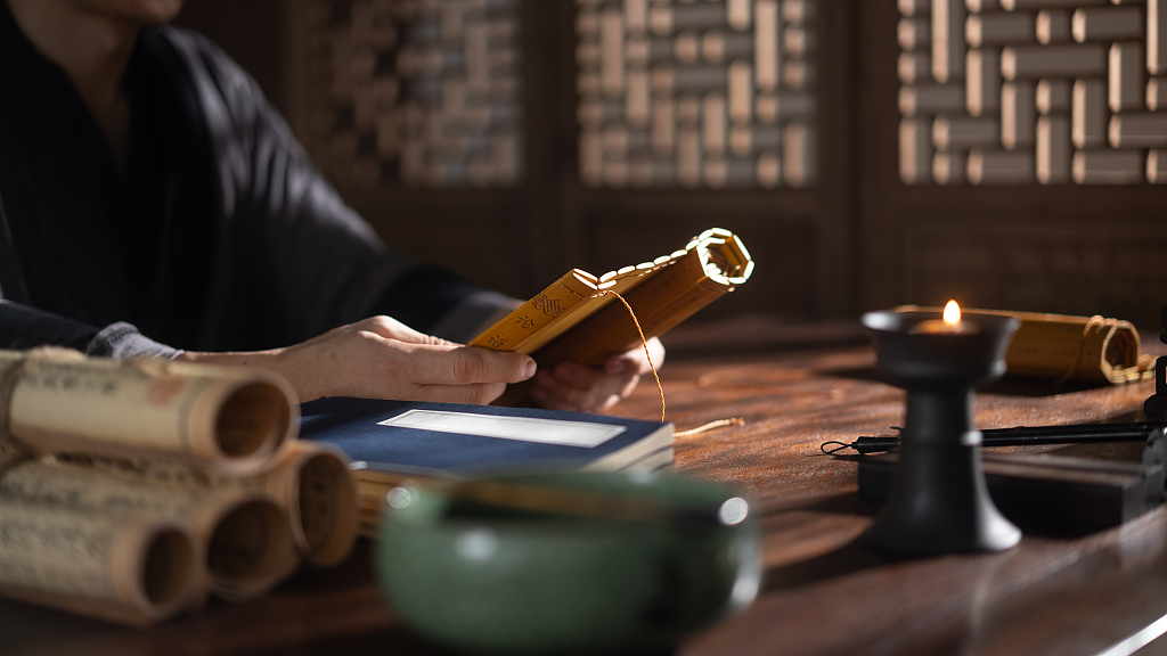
Tell me the distance from the viewpoint to point (278,503). In metres, please.
approximately 0.735m

Tell me the distance from the viewpoint to the black candle holder at (940,433). In metres, please.
approximately 0.774m

Tell me the distance from the viewpoint to the blue book cover at (482,435). In metres, please.
approximately 0.891m

Tell me the distance from the viewpoint to point (334,355). In metres, please.
approximately 1.040m

Tell me the distance from the viewpoint to point (41,488). In metres, please.
approximately 0.751m

Tell me the distance from the viewpoint to point (13,482). In metres, please.
approximately 0.760m

